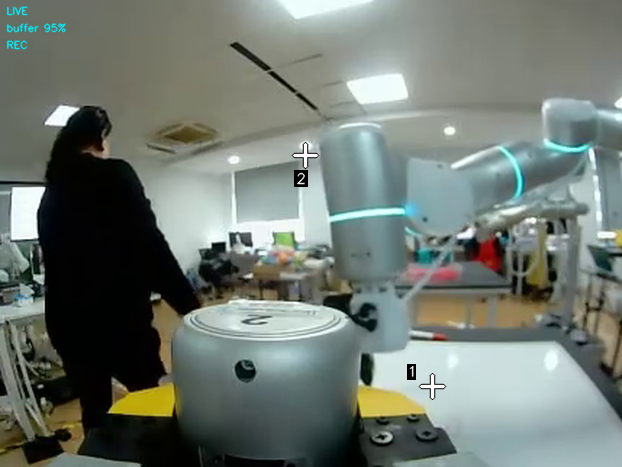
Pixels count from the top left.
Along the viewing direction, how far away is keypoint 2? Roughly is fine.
~18 feet
